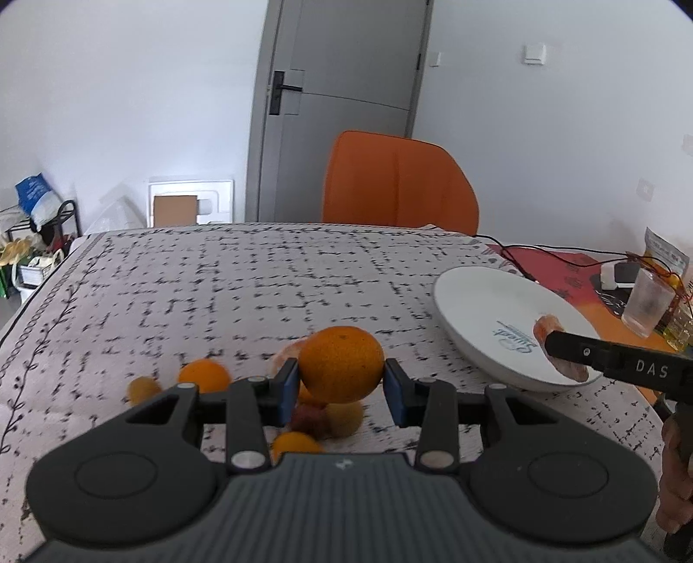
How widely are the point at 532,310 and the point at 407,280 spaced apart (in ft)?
0.532

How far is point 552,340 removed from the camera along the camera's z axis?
18.4 cm

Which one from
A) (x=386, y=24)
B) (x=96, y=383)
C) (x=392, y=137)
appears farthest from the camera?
(x=386, y=24)

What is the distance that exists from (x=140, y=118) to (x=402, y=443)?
172.2 centimetres

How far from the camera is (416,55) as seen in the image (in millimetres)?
1404

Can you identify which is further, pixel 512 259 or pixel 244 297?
pixel 512 259

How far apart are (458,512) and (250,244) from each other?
41.4 centimetres

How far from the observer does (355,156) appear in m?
0.717

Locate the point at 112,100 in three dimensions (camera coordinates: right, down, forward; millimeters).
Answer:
(-1146, -935, 1078)

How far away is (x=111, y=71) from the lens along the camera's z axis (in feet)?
3.242

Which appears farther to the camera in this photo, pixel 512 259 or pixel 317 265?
pixel 512 259

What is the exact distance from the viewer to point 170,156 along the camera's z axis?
4.417 ft

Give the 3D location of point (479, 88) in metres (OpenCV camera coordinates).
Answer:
(0.576, -0.853, 1.090)

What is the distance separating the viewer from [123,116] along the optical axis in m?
1.147

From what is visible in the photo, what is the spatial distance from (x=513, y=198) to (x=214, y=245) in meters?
1.051

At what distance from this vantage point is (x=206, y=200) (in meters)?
1.506

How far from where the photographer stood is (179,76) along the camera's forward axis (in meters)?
1.152

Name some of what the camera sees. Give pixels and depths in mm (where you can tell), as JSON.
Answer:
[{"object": "reddish fruit", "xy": [309, 420], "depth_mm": 184}, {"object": "table", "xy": [217, 282], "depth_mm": 326}, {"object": "glass", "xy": [648, 303]}, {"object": "orange chair", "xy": [399, 182], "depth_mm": 818}]
